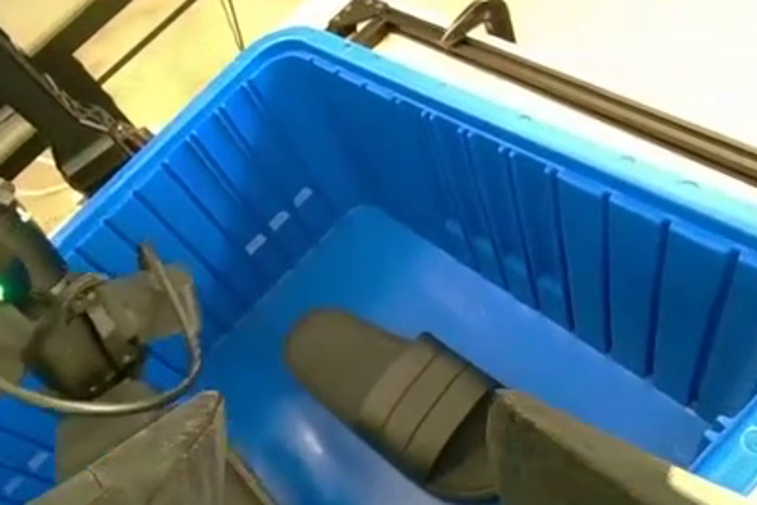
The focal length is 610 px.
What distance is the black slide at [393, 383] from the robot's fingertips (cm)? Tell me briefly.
roughly 36.4 cm
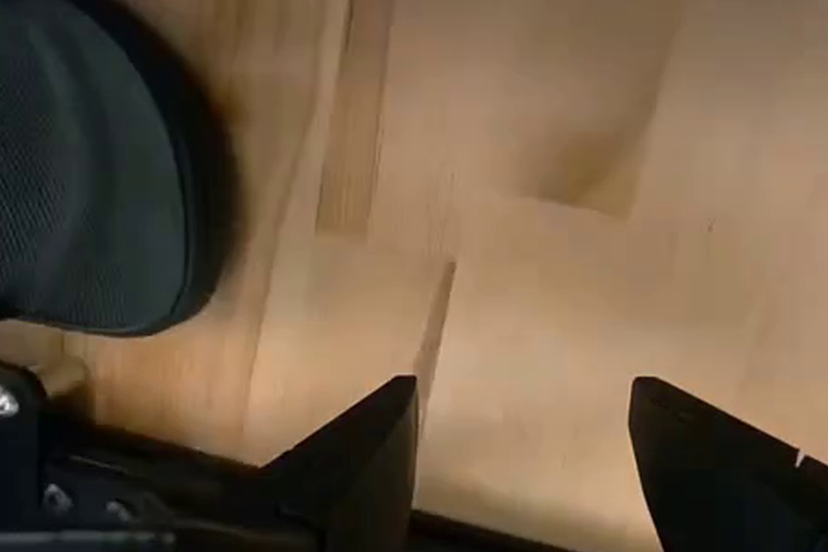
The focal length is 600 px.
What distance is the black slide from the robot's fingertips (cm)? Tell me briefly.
roughly 14.8 cm
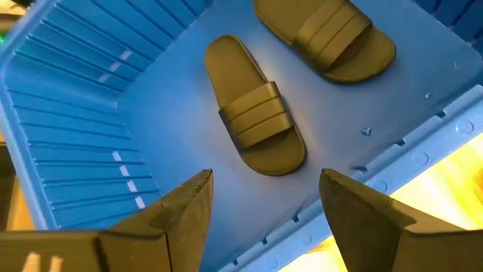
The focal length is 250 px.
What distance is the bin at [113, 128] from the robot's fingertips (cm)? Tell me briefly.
roughly 43.1 cm
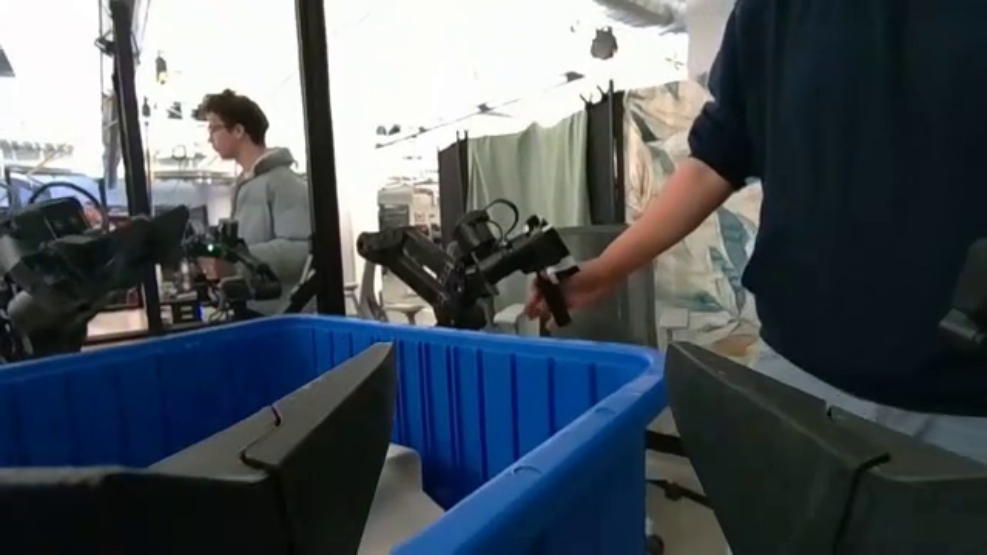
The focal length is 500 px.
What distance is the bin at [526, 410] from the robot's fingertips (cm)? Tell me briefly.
roughly 26.6 cm
